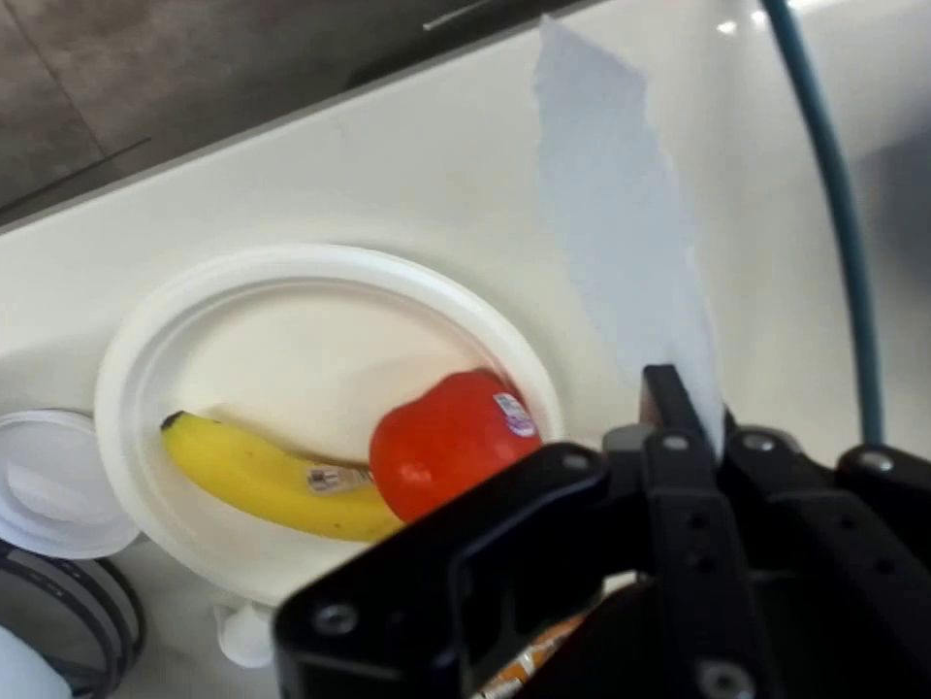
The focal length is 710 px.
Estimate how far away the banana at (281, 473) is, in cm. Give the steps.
True span: about 3.6 cm
Edge pixels: (267, 520), (290, 448)
Apparent span = sqrt((290 - 267)^2 + (520 - 448)^2) = 76 px
Distance = focal length * true span / apparent span = 710 * 3.6 / 76 = 33.6 cm
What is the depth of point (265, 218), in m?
0.32
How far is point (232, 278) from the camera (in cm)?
31.4
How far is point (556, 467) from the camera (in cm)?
12.0
